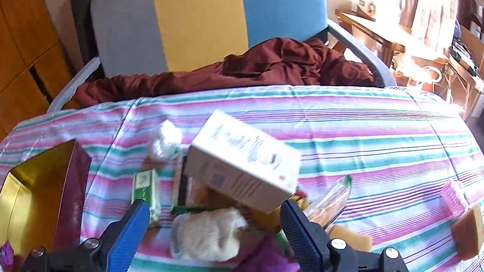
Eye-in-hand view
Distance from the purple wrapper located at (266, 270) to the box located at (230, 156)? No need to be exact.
Approximately 11 centimetres.

